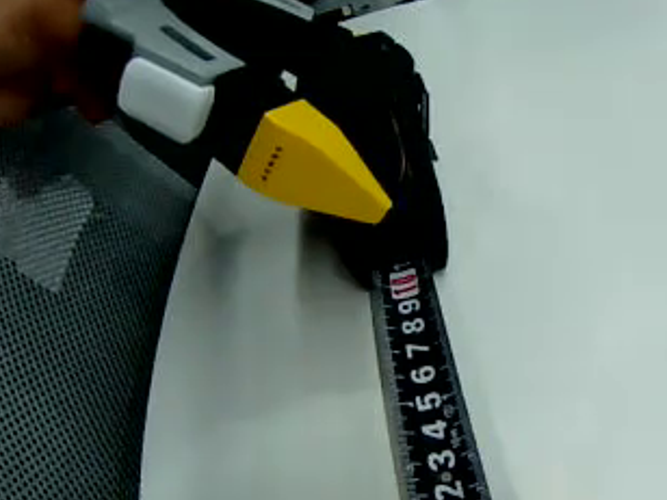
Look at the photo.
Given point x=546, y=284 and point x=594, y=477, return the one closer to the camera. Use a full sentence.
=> When point x=546, y=284 and point x=594, y=477 are compared by distance to the camera, the closer is point x=594, y=477.
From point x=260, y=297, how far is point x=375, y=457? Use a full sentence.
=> The real-world distance between point x=260, y=297 and point x=375, y=457 is approximately 9.8 cm.
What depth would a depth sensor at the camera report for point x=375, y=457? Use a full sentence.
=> Relative to the camera, point x=375, y=457 sits at a depth of 14.0 cm.
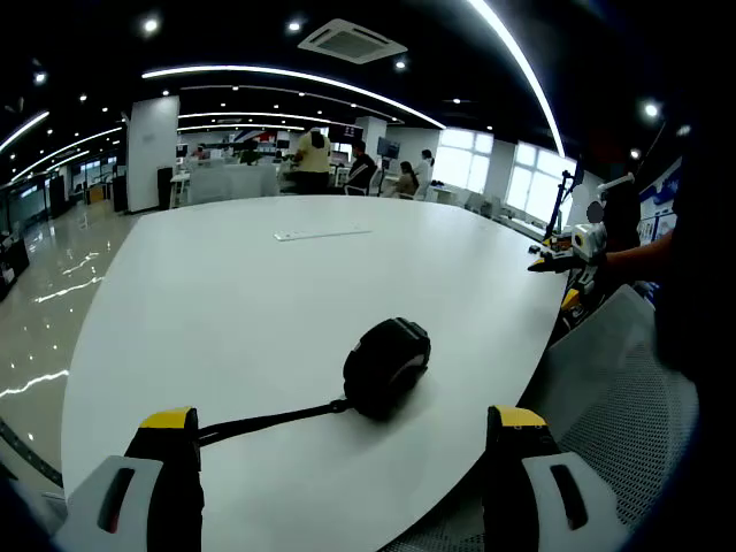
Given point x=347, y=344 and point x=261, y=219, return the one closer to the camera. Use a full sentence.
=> When point x=347, y=344 and point x=261, y=219 are compared by distance to the camera, the closer is point x=347, y=344.
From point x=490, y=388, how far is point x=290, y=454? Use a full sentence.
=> The real-world distance between point x=490, y=388 and point x=290, y=454 is approximately 24.7 cm.
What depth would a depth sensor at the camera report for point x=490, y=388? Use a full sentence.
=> Relative to the camera, point x=490, y=388 sits at a depth of 26.0 cm.
